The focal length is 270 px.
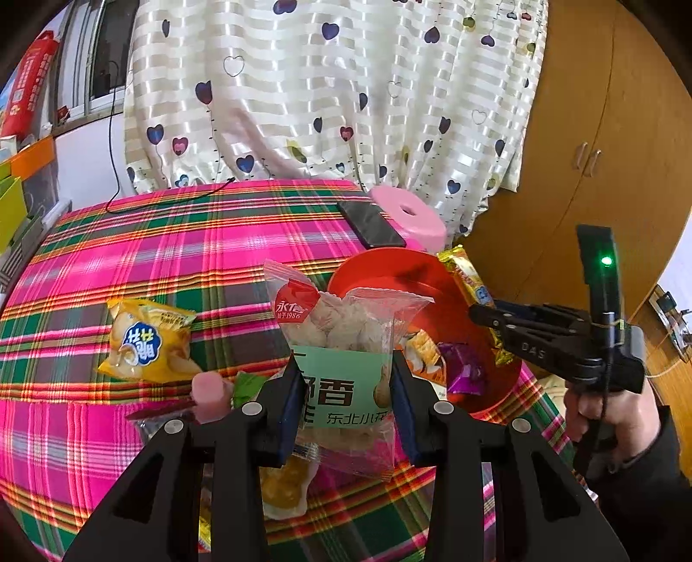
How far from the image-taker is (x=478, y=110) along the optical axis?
0.615 meters

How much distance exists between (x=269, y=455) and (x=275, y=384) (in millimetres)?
30

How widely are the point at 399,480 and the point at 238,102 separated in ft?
2.196

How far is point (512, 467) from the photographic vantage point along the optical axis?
0.163 ft

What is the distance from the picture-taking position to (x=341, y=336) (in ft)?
0.354

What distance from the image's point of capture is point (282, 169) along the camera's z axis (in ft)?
1.969

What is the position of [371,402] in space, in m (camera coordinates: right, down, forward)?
(0.011, 0.045, 0.101)

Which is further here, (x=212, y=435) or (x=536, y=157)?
(x=536, y=157)

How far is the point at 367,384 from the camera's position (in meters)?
0.100

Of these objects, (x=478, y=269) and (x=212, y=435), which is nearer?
(x=212, y=435)

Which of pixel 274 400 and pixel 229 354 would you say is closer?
pixel 274 400

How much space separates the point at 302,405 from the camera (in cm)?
9.7

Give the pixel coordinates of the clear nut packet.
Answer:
(346, 346)

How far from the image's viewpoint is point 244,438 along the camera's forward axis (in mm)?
63

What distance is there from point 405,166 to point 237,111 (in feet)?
1.737

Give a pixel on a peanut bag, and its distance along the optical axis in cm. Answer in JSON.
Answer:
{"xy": [346, 371], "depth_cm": 9.8}

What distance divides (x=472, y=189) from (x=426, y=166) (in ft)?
0.599

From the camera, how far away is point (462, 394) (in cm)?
21.5

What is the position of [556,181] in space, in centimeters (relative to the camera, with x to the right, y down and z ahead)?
(71.1, -36.5, 62.0)
